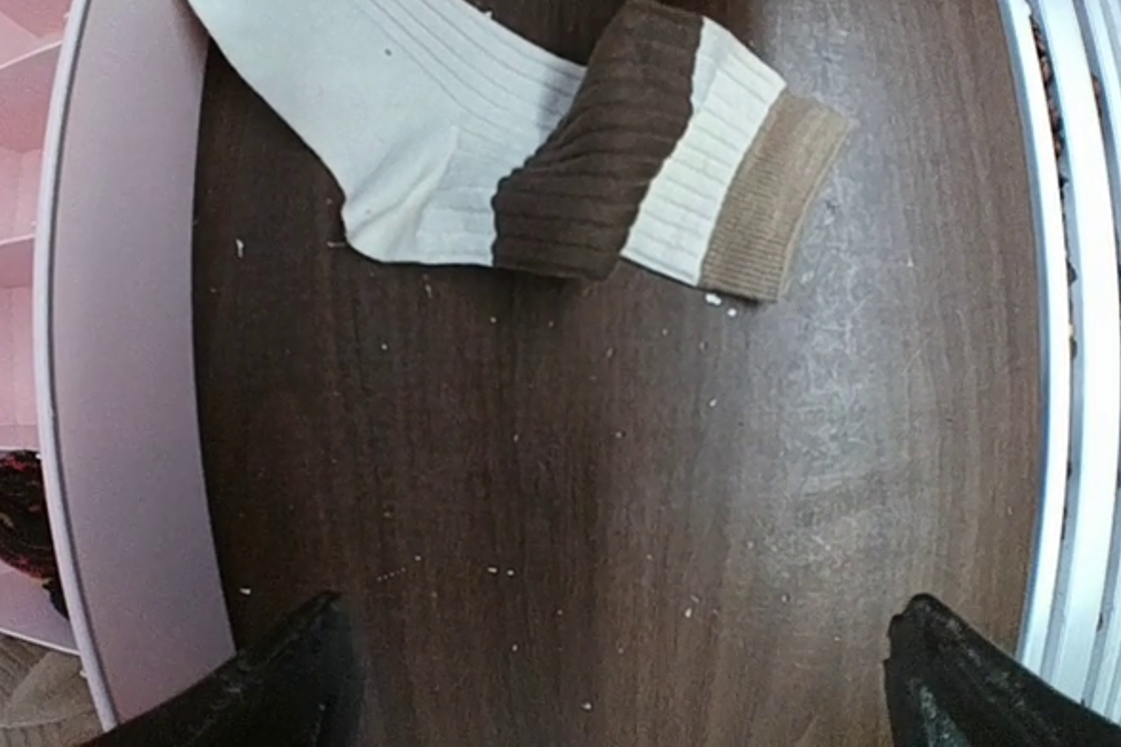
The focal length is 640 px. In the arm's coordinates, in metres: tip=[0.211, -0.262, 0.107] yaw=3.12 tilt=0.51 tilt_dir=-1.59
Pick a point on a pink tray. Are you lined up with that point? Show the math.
Pink tray: pixel (98, 50)
Spot straight below the gripper: (623, 507)
Gap right in the image ≈ -0.146 m
Gap up in the image ≈ 0.127 m
Image right, in the arm's axes = (cos(yaw), sin(yaw)) = (cos(3.12), sin(3.12)) = (-1.000, 0.022)
Image up, in the arm's axes = (-sin(yaw), cos(yaw)) = (-0.022, -1.000)
Move = gap right · image right + gap up · image up = -0.146 · (-1.000, 0.022) + 0.127 · (-0.022, -1.000) = (0.143, -0.130) m
New position = tip + move = (0.211, -0.262) + (0.143, -0.130) = (0.354, -0.392) m
Length of the move = √(0.143² + (-0.130)²) = 0.193 m
Lined up (within 0.02 m)? 0.193 ≥ 0.02, so no
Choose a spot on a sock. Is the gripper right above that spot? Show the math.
Sock: pixel (471, 147)
Spot straight below the gripper: (623, 507)
Gap right in the image ≈ -0.047 m
Gap up in the image ≈ 0.112 m
Image right, in the arm's axes = (cos(yaw), sin(yaw)) = (cos(3.12), sin(3.12)) = (-1.000, 0.022)
Image up, in the arm's axes = (-sin(yaw), cos(yaw)) = (-0.022, -1.000)
Move = gap right · image right + gap up · image up = -0.047 · (-1.000, 0.022) + 0.112 · (-0.022, -1.000) = (0.045, -0.113) m
New position = tip + move = (0.211, -0.262) + (0.045, -0.113) = (0.256, -0.375) m
Length of the move = √(0.045² + (-0.113)²) = 0.122 m
Lined up (within 0.02 m)? 0.122 ≥ 0.02, so no
